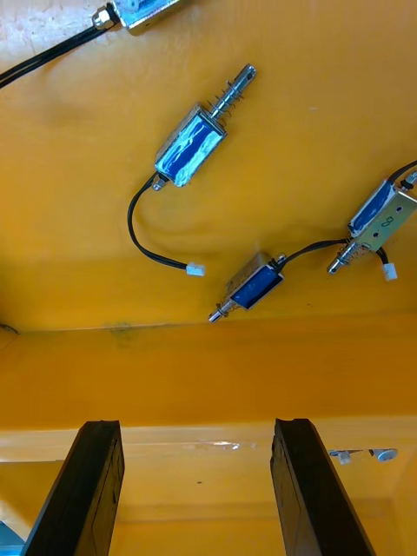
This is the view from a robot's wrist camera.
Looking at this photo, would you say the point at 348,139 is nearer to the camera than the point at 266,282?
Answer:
yes
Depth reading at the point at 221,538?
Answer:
0.377 m
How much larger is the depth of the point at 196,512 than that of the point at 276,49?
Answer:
0.248 m
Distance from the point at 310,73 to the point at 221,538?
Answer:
0.450 m
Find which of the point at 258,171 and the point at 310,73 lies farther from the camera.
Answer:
the point at 258,171
